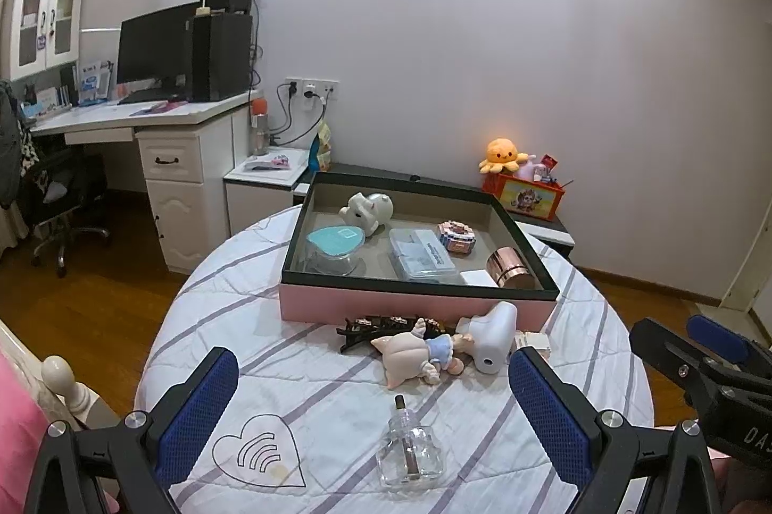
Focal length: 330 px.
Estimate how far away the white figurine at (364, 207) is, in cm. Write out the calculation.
True span ≈ 5.9 cm
Edges: (351, 196), (384, 224)
Apparent span = √((384 − 351)² + (224 − 196)²) = 43 px
Distance = focal length × true span ÷ apparent span = 330 × 5.9 ÷ 43 = 45.3 cm
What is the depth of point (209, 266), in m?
0.35
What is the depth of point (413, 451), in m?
0.21
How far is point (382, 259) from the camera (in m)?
0.40
